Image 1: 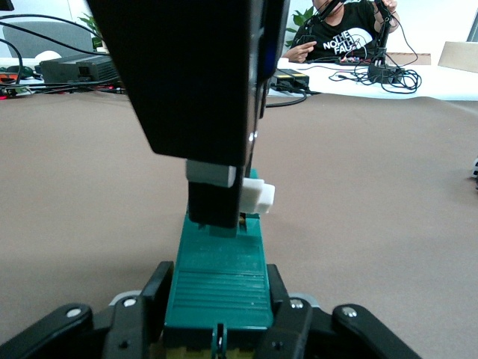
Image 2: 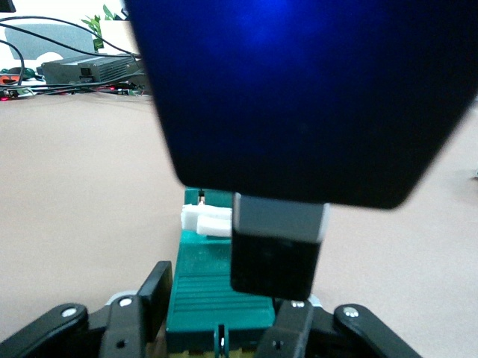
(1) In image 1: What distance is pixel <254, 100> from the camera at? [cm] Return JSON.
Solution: {"answer_cm": 8.8}
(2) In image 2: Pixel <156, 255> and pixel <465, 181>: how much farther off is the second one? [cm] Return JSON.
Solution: {"answer_cm": 9.3}
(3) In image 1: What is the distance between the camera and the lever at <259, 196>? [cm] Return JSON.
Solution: {"answer_cm": 13.5}
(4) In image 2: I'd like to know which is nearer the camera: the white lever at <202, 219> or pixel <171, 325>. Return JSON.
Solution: {"answer": "pixel <171, 325>"}
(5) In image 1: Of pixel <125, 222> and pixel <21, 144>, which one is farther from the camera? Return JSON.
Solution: {"answer": "pixel <21, 144>"}
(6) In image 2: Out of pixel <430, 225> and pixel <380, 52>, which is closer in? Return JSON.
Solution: {"answer": "pixel <380, 52>"}
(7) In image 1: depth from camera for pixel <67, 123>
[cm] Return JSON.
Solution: {"answer_cm": 41.6}
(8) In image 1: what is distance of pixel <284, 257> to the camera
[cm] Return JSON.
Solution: {"answer_cm": 18.5}
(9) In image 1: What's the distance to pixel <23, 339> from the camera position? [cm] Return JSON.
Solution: {"answer_cm": 9.2}
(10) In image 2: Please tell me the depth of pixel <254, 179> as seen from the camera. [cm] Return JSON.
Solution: {"answer_cm": 6.3}
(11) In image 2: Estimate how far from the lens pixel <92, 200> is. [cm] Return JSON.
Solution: {"answer_cm": 24.0}
